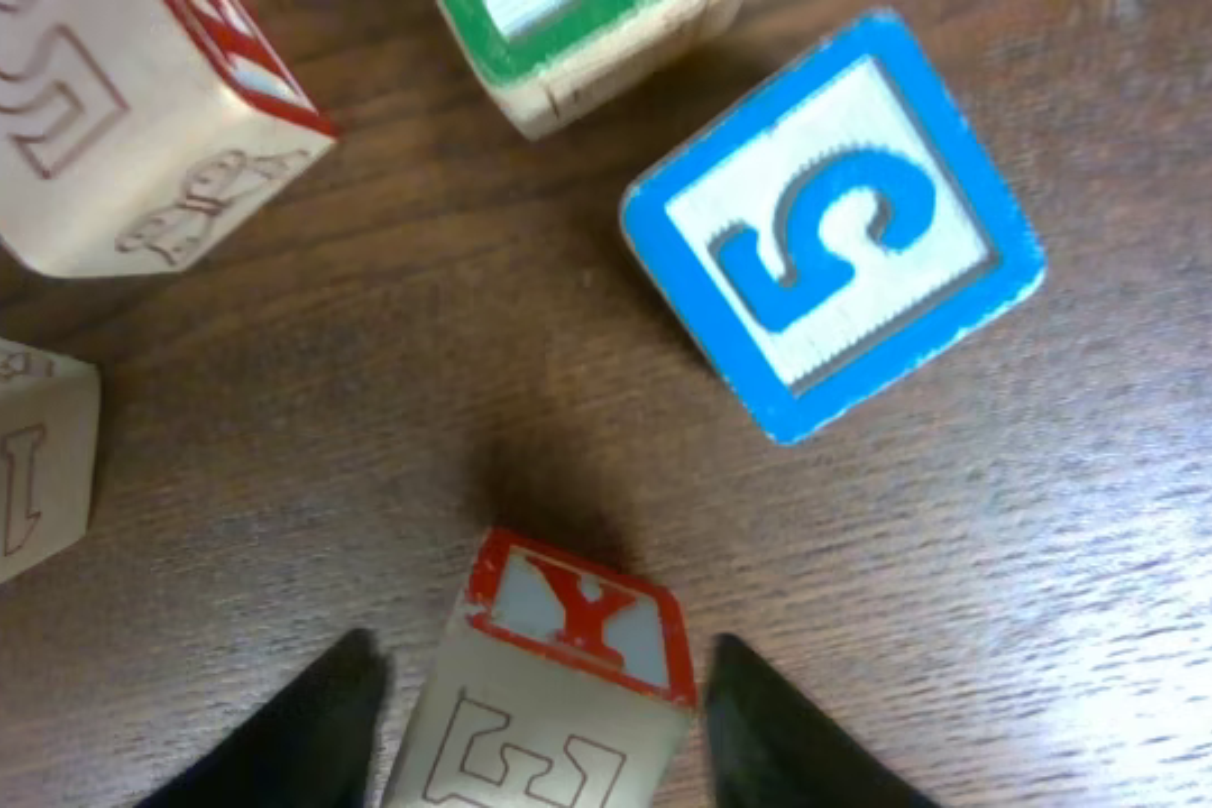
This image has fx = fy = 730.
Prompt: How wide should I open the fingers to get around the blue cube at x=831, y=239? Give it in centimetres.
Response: 3.1 centimetres

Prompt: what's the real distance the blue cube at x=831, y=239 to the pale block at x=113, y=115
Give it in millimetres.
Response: 72 millimetres

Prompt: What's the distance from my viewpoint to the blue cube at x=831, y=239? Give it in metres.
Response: 0.069 metres

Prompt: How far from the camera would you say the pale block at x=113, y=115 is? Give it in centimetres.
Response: 7.3 centimetres

